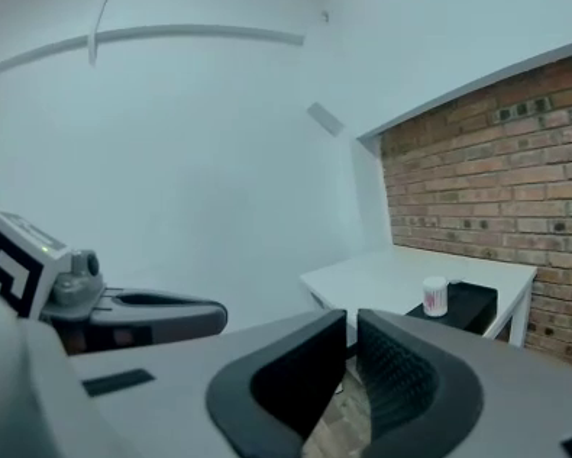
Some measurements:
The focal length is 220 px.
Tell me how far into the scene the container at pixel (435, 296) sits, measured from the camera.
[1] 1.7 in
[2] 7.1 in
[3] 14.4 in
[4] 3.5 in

3

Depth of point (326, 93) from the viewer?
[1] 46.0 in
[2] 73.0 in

1

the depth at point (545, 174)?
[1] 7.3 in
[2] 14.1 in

2

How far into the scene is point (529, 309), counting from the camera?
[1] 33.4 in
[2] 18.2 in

2

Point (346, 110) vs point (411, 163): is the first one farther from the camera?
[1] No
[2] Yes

2

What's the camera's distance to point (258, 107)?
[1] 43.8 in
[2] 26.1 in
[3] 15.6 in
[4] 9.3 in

1

